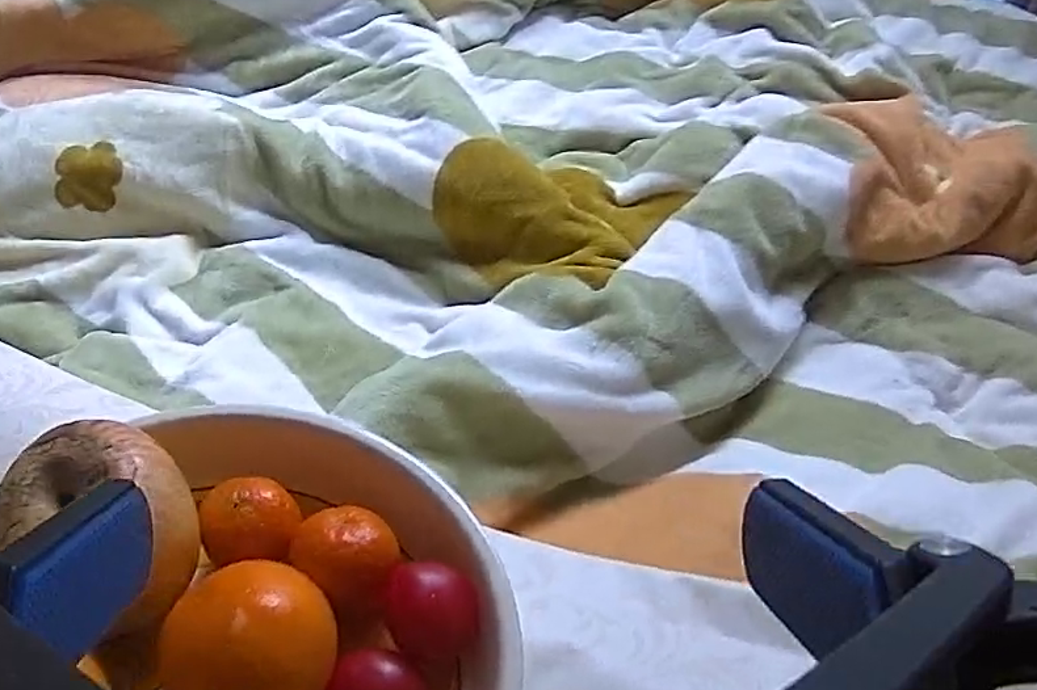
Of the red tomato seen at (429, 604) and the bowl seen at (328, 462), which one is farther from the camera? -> The bowl.
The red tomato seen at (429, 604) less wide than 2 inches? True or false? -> True.
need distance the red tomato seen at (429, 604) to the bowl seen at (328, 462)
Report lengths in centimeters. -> 7.4 centimeters.
